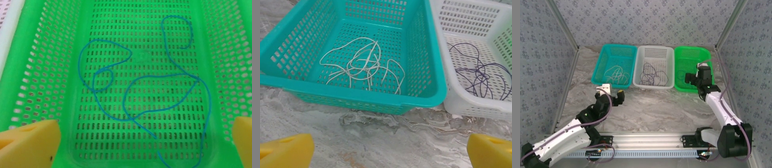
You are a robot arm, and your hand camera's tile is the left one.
> Along the approach vector, what's the offset from the TCP to the green basket near (233, 42)? Roughly is fine.
13 cm.
> left or right to line up w/ the green basket near (233, 42)?
Right.
